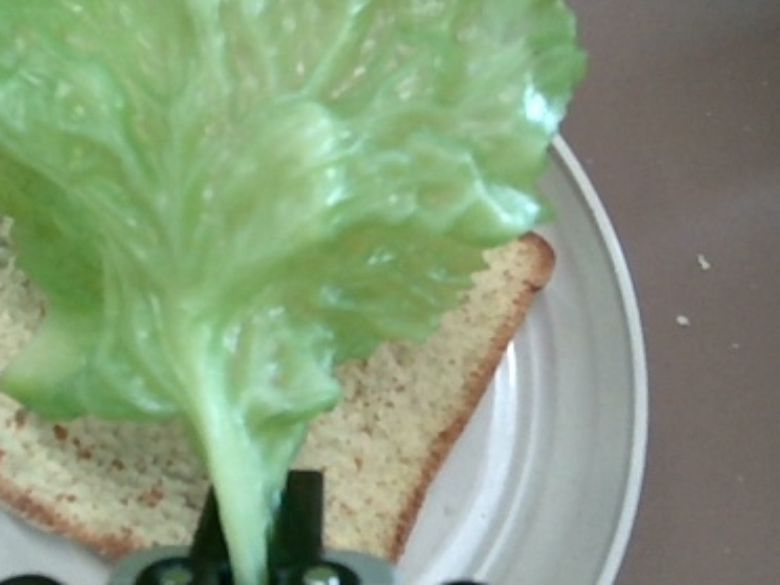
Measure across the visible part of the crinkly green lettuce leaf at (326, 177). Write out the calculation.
Actual size: about 9.9 cm
Edge pixels: (44, 293), (581, 73)
Size in pixels = sqrt((581 - 44)^2 + (293 - 73)^2) = 580 px
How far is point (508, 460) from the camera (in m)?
0.198
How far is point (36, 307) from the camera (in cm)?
17.6
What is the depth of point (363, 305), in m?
0.137
